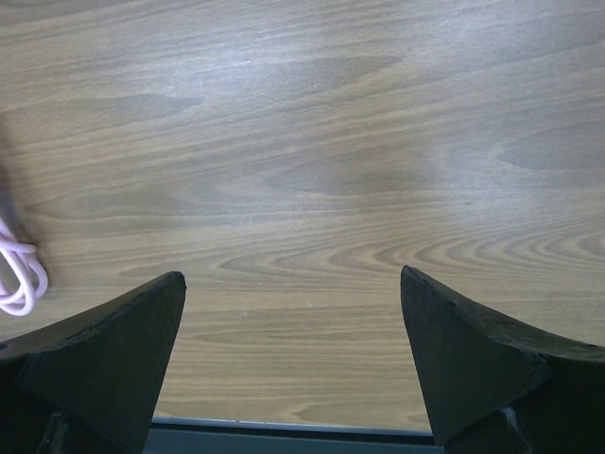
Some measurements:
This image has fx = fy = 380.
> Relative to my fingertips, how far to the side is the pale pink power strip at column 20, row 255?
left by 23.7 cm
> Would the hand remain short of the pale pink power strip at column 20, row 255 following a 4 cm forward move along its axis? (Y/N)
Y
